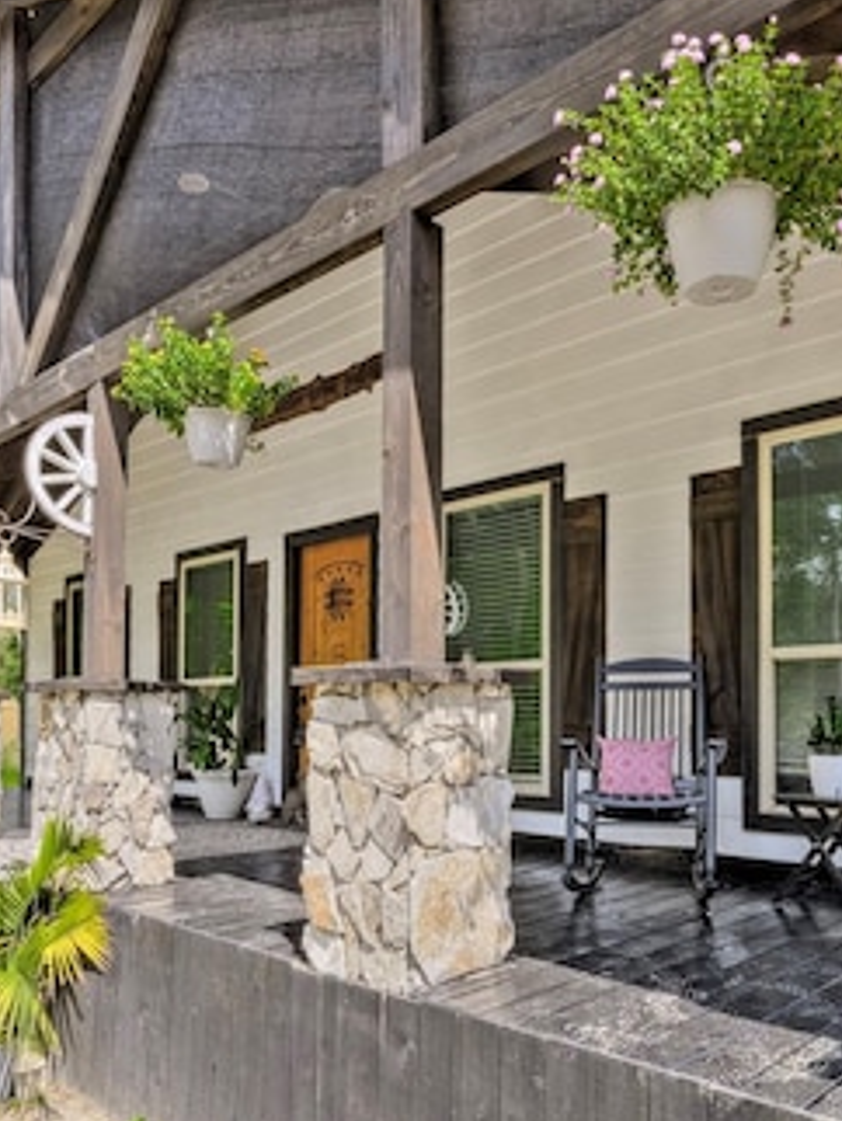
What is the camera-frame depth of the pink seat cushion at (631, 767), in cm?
387.5
